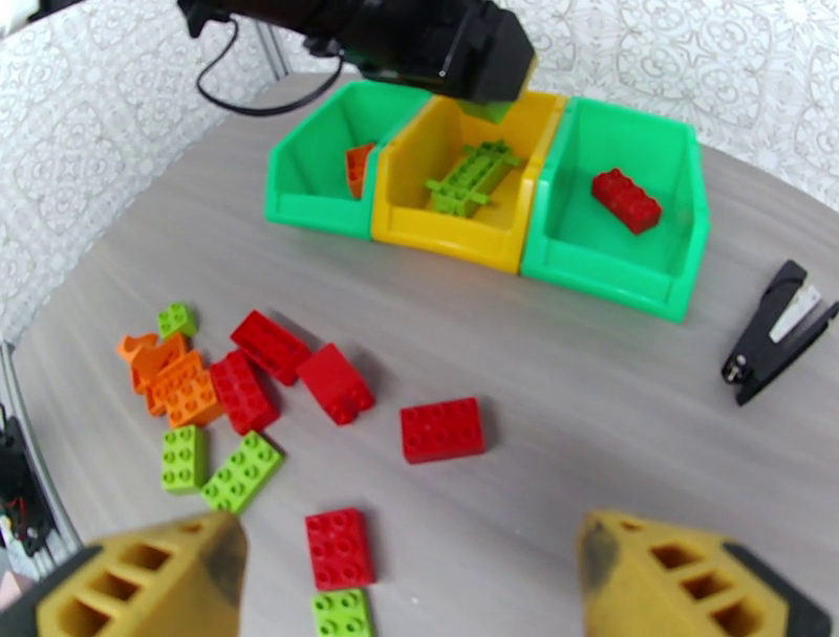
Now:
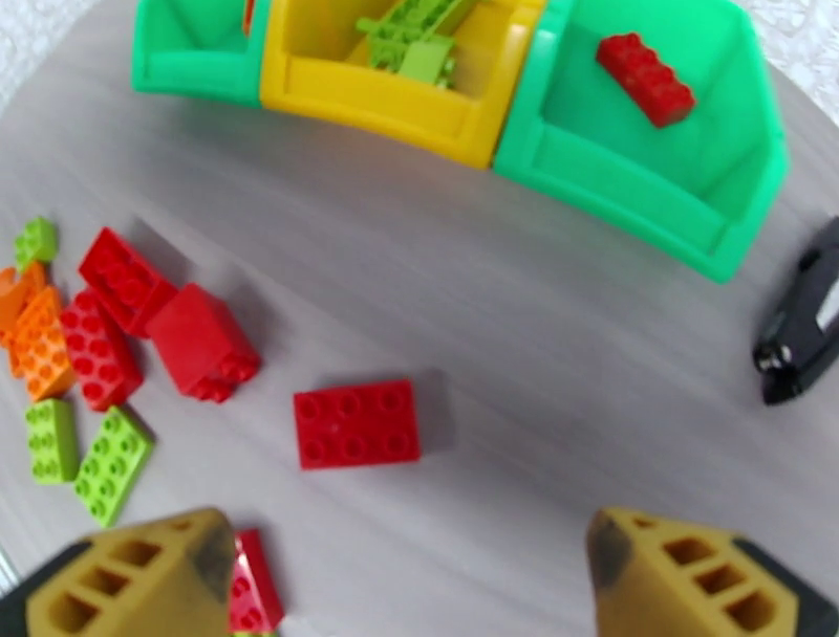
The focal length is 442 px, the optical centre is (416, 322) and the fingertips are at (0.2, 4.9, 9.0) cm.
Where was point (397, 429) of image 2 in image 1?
[467, 424]
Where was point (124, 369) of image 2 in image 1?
[268, 402]
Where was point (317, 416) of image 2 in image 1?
[415, 420]
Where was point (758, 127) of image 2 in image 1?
[689, 211]
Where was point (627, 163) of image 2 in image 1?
[601, 255]
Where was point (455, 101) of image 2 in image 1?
[494, 231]
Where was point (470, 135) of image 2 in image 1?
[505, 252]
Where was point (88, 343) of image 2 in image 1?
[237, 385]
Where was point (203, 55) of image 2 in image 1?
[323, 199]
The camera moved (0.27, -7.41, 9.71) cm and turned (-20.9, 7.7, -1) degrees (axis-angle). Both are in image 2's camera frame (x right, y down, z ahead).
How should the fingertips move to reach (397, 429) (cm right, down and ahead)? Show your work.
In image 1: (467, 424)
Lens distortion: small
Without the rotation = (467, 424) rotated by (20.9, -7.7, 1) degrees = (406, 261)
Shift in y = 261 − 429 = -168 px
Pixels from centre = 261 − 322 = -61 px
Depth = (focal length × move down − pixels from centre × move ahead) / shift = (442 × (-7.41) − (-61) × 9.71) / (-168) = (-3275.22 − (-592.31)) / (-168) = -2682.91 / (-168) = 16.0 cm
Right of the camera = (x − centre x) × depth / focal length = (397 − 416) × 16.0 / 442 = -0.7 cm
Down from the camera = (y − centre y) × depth / focal length = (429 − 322) × 16.0 / 442 = 3.9 cm
Offset = (right, down, depth) − fingertips = (-0.7, 3.9, 16.0) − (0.2, 4.9, 9.0) = (-0.9, -1.0, 7.0) cm
Is that point where the fingertips would close? no
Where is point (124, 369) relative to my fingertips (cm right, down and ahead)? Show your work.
In image 1: (268, 402)
Lens distortion: small
Without the rotation = (268, 402) rotated by (20.9, -7.7, 1) degrees = (197, 235)
Shift in y = 235 − 369 = -134 px
Pixels from centre = 235 − 322 = -87 px
Depth = (focal length × move down − pixels from centre × move ahead) / shift = (442 × (-7.41) − (-87) × 9.71) / (-134) = (-3275.22 − (-844.77)) / (-134) = -2430.45 / (-134) = 18.1 cm
Right of the camera ≈ -14.6 cm
Down from the camera ≈ 2.4 cm
Offset = (right, down, depth) − fingertips = (-14.6, 2.4, 18.1) − (0.2, 4.9, 9.0) = (-14.8, -2.5, 9.1) cm
Is that point where the fingertips would close? no
